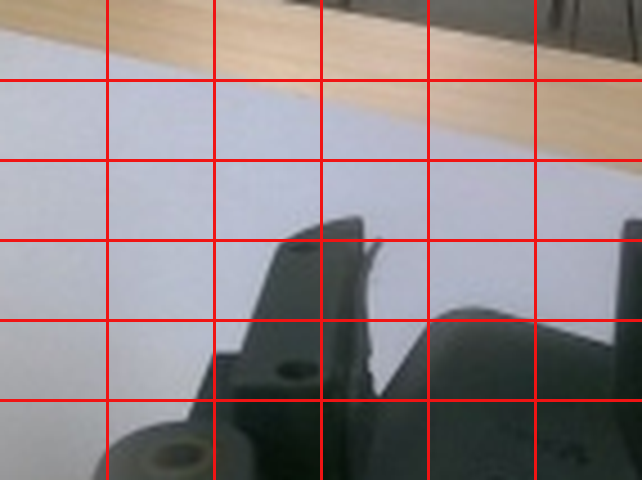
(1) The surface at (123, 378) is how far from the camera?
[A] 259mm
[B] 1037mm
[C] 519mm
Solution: [A] 259mm
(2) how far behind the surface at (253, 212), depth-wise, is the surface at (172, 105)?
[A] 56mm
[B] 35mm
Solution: [A] 56mm
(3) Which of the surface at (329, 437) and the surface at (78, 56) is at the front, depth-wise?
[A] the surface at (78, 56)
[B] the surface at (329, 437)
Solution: [B] the surface at (329, 437)
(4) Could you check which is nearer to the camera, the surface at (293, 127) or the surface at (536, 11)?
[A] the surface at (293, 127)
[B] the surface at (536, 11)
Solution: [A] the surface at (293, 127)
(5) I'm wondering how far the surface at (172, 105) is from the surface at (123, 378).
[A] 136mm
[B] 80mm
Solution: [A] 136mm
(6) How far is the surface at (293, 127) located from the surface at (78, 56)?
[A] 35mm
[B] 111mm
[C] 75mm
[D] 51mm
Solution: [B] 111mm
